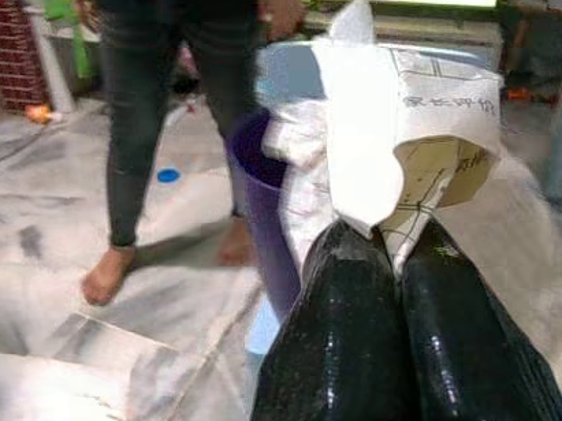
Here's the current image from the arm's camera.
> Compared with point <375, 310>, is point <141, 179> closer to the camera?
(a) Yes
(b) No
(b) No
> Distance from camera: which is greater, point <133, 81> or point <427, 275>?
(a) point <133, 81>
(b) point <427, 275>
(a) point <133, 81>
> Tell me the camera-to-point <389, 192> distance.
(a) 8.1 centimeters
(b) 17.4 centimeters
(a) 8.1 centimeters
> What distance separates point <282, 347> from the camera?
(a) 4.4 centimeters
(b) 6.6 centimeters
(b) 6.6 centimeters
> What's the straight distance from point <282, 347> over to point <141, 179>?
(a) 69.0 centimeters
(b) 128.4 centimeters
(b) 128.4 centimeters
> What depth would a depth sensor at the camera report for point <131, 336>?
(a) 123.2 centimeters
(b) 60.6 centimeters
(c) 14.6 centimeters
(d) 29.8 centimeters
(a) 123.2 centimeters
